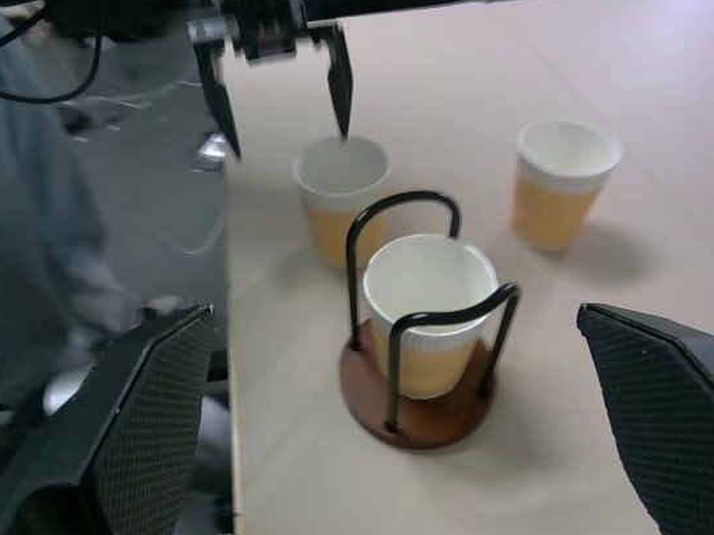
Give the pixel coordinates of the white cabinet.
White cabinet not found.
Locate the holder and estimate the distance from the camera (centimeters).
(x=414, y=405), 33.1 centimeters
